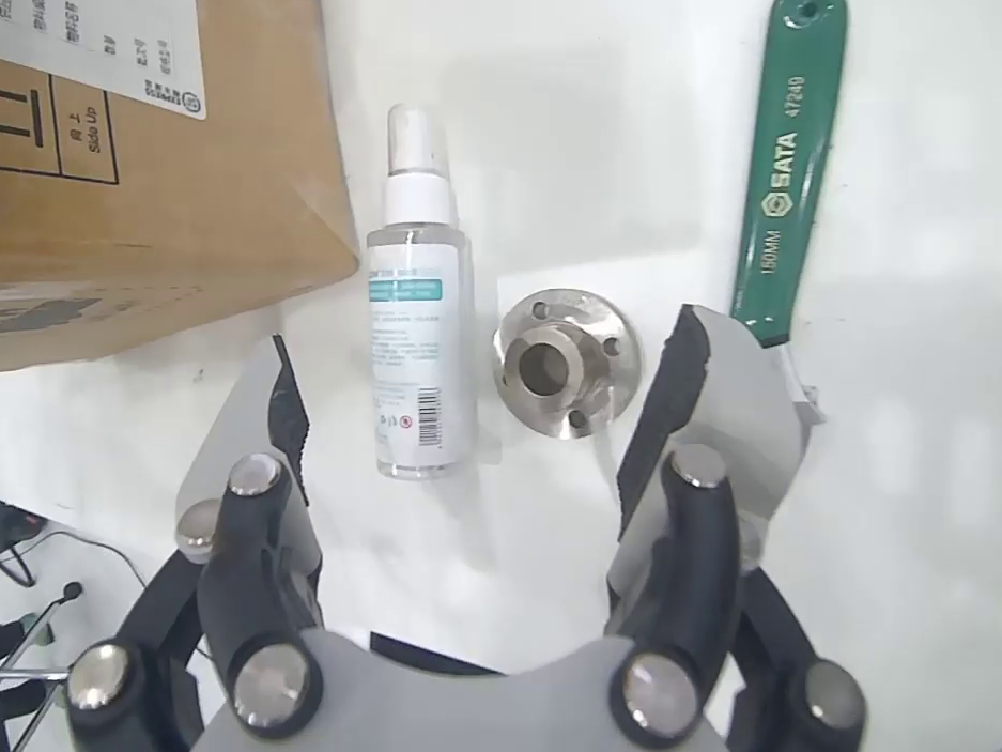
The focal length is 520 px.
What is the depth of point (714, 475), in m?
0.079
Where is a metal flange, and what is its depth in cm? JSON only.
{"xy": [567, 377], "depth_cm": 17.6}
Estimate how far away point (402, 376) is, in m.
0.188
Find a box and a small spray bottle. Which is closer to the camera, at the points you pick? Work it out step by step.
Box: at (135, 221), depth ≈ 15.6 cm
Small spray bottle: at (414, 310), depth ≈ 18.5 cm
Depths: 15.6 < 18.5
Closer: box
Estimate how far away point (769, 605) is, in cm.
7.8
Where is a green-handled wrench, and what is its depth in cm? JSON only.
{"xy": [791, 147], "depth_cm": 14.2}
